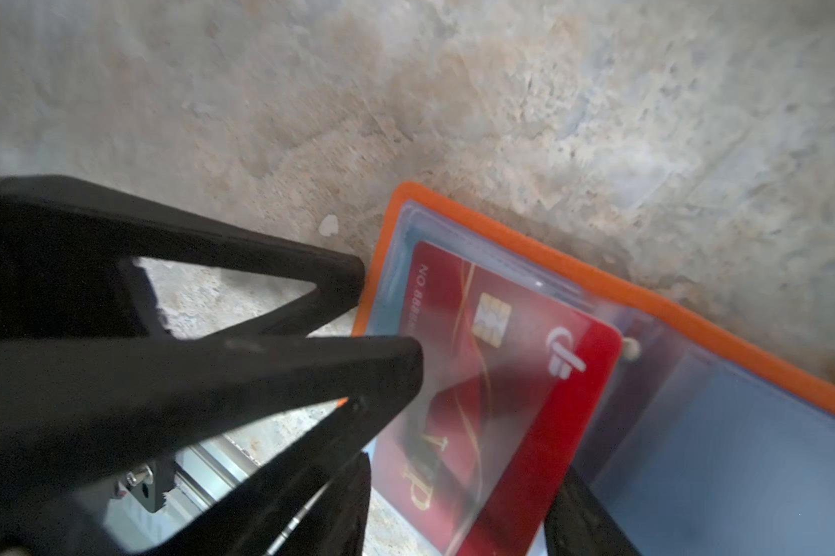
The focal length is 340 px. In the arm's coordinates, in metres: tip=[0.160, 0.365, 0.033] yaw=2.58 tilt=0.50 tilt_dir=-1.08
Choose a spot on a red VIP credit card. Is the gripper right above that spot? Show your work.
Red VIP credit card: at (510, 371)
Spot straight below the gripper: (446, 470)
Gap right in the image ≈ 0.017 m
Gap up in the image ≈ 0.032 m
Image right, in the arm's axes = (cos(yaw), sin(yaw)) = (cos(2.58), sin(2.58)) = (-0.846, 0.533)
Image up, in the arm's axes = (-sin(yaw), cos(yaw)) = (-0.533, -0.846)
Move = gap right × image right + gap up × image up = 0.017 × (-0.846, 0.533) + 0.032 × (-0.533, -0.846) = (-0.031, -0.018) m
Goal = tip + move = (0.160, 0.365) + (-0.031, -0.018) = (0.129, 0.347) m
Length of the move = √((-0.031)² + (-0.018)²) = 0.036 m
Lined up (within 0.02 m)? 0.036 ≥ 0.02, so no
